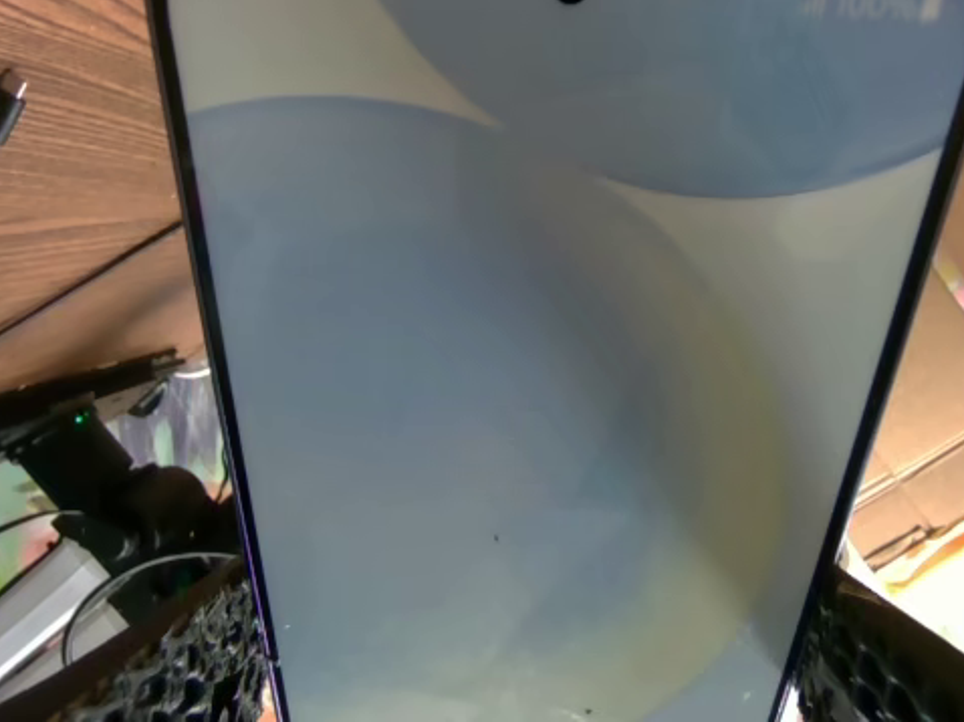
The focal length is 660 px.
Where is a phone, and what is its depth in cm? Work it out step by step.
Location: (563, 208)
Opposite edges: (212, 358), (896, 358)
Size in the image = 896 - 212 = 684 px
Actual size ~ 7.5 cm
Distance from the camera = focal length * actual size / size in the image = 660 * 7.5 / 684 = 7.2 cm
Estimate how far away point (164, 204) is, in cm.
40.4
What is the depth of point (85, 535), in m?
0.49
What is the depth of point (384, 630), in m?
0.09
